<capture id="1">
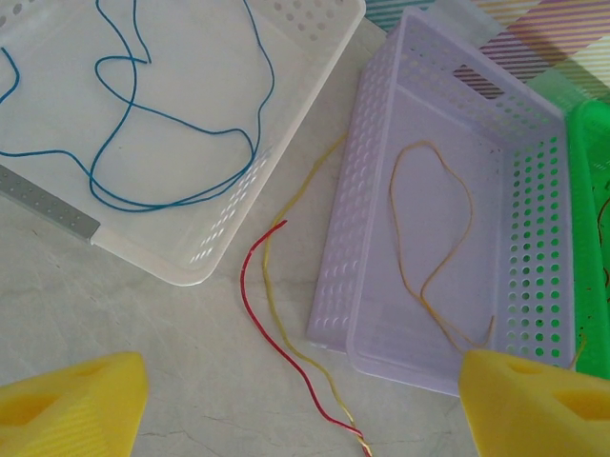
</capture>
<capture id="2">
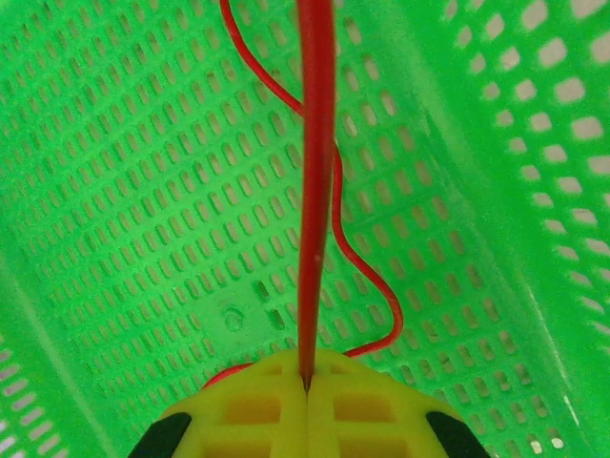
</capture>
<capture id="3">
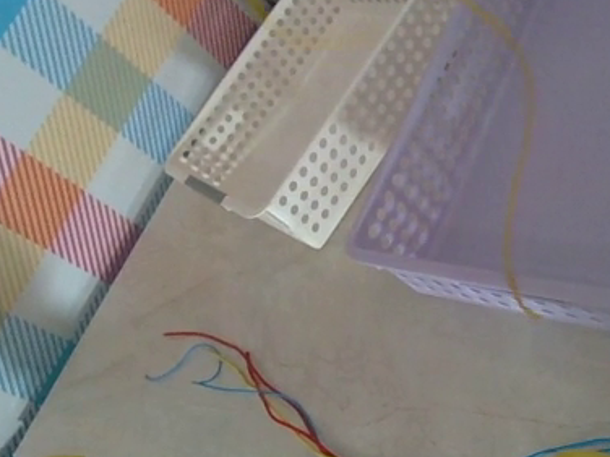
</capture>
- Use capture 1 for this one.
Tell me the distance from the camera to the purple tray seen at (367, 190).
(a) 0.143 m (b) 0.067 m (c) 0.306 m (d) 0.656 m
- (c)
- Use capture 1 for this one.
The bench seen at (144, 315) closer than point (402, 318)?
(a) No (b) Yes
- (b)
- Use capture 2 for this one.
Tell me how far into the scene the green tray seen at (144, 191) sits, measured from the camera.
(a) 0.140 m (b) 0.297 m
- (a)
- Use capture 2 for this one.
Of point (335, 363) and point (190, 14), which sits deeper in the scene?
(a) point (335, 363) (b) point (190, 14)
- (b)
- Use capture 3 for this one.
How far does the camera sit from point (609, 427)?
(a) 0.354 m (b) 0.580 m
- (a)
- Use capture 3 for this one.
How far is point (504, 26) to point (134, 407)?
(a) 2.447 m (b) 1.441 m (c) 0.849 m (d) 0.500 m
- (d)
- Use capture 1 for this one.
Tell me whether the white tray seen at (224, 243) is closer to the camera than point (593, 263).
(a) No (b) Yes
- (b)
